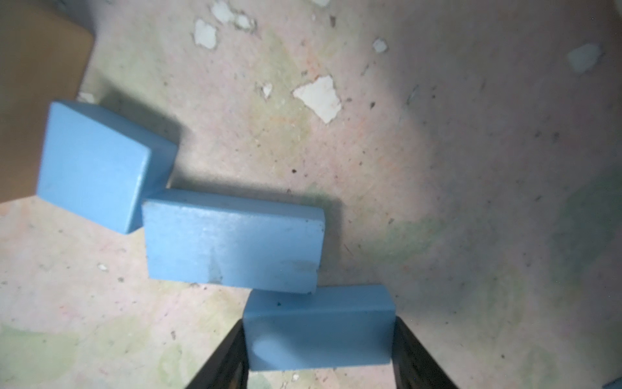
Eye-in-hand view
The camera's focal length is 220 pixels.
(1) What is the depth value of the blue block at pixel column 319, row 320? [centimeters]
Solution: approx. 8.4 centimeters
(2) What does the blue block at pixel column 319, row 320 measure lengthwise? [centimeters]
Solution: approx. 5.8 centimeters
